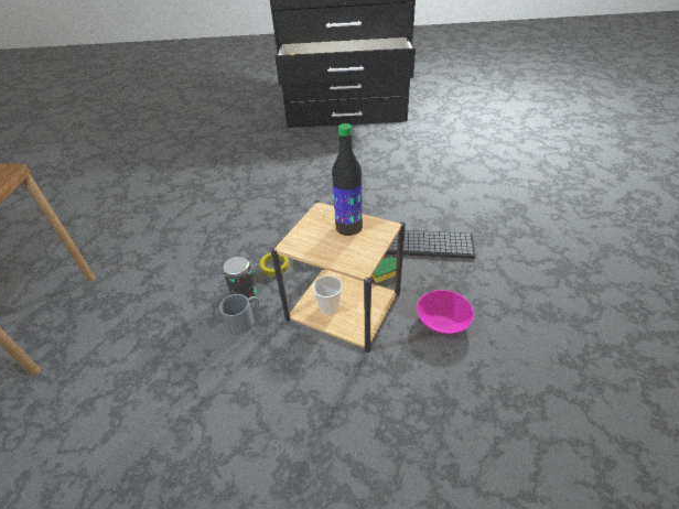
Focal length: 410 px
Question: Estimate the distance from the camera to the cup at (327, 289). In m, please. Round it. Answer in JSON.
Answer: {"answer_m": 1.3}

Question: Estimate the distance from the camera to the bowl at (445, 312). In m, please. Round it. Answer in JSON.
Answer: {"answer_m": 1.3}

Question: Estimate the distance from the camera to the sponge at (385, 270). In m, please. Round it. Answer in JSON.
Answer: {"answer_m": 1.4}

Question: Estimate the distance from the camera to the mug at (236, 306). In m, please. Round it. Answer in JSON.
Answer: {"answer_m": 1.3}

